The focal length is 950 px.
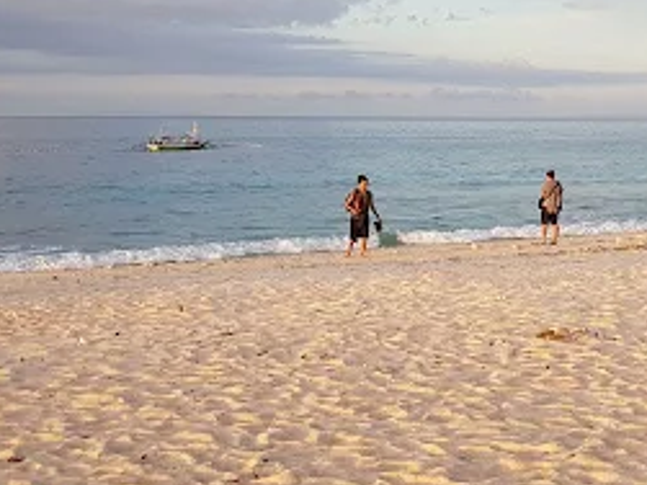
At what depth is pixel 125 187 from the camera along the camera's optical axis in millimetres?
69926

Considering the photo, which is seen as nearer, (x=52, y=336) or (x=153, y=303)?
(x=52, y=336)

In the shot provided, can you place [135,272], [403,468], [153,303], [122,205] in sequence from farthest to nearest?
1. [122,205]
2. [135,272]
3. [153,303]
4. [403,468]

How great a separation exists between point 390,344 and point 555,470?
15.1 feet

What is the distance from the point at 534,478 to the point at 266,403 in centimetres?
302

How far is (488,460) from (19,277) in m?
20.3

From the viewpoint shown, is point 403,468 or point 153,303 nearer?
point 403,468

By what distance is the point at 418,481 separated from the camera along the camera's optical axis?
6.39 meters

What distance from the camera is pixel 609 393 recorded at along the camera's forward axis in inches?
323

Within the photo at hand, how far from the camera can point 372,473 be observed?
6615 millimetres

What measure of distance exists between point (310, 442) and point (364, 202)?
18094 millimetres

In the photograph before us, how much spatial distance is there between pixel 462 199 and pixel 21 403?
49211 millimetres

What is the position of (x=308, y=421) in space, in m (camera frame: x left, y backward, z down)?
(0.10, -7.98, 1.45)

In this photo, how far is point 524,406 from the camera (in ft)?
26.3

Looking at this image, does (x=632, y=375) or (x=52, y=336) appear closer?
(x=632, y=375)

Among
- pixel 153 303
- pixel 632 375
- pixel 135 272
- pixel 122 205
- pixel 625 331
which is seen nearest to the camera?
pixel 632 375

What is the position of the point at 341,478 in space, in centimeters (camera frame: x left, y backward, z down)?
(-15, -656, 157)

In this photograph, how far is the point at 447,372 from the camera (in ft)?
30.7

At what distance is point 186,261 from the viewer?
101ft

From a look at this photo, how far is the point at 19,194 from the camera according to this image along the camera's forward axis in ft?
208

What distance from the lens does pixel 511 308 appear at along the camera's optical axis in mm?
12972

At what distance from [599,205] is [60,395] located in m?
46.2

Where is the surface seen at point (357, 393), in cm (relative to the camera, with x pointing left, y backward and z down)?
(-33, -879, 136)
